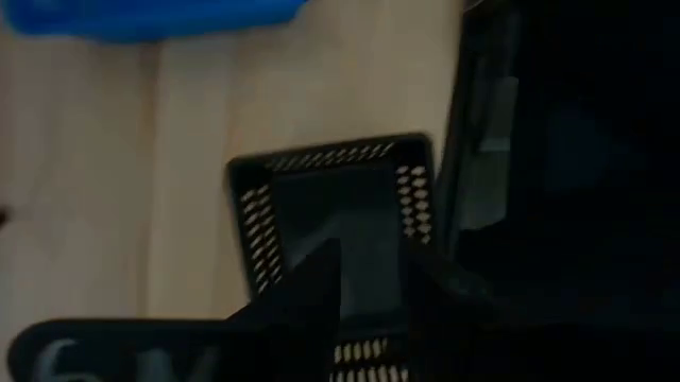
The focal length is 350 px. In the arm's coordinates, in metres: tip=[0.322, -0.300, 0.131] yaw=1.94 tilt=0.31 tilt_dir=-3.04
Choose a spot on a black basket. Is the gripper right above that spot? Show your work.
Black basket: at (345, 190)
Going straight down, the gripper lands at: (340, 211)
Offset right in the image ≈ 0.004 m
Offset up in the image ≈ 0.015 m
Image right, in the arm's axes = (cos(yaw), sin(yaw)) = (cos(1.94), sin(1.94)) = (-0.361, 0.933)
Image up, in the arm's axes = (-sin(yaw), cos(yaw)) = (-0.933, -0.361)
Move = offset right × image right + offset up × image up = 0.004 × (-0.361, 0.933) + 0.015 × (-0.933, -0.361) = (-0.015, -0.002) m
New position = tip + move = (0.322, -0.300) + (-0.015, -0.002) = (0.307, -0.302) m
Distance to move = √((-0.015)² + (-0.002)²) = 0.015 m
Lined up (within 0.02 m)? 0.015 < 0.02, so yes
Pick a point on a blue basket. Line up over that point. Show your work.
Blue basket: at (112, 20)
Going straight down, the gripper lands at: (340, 211)
Offset right in the image ≈ -0.121 m
Offset up in the image ≈ 0.104 m
Image right, in the arm's axes = (cos(yaw), sin(yaw)) = (cos(1.94), sin(1.94)) = (-0.361, 0.933)
Image up, in the arm's axes = (-sin(yaw), cos(yaw)) = (-0.933, -0.361)
Move = offset right × image right + offset up × image up = -0.121 × (-0.361, 0.933) + 0.104 × (-0.933, -0.361) = (-0.053, -0.150) m
New position = tip + move = (0.322, -0.300) + (-0.053, -0.150) = (0.269, -0.450) m
Distance to move = √((-0.053)² + (-0.150)²) = 0.159 m
Lined up to begin with (within 0.02 m)? 0.159 ≥ 0.02, so no
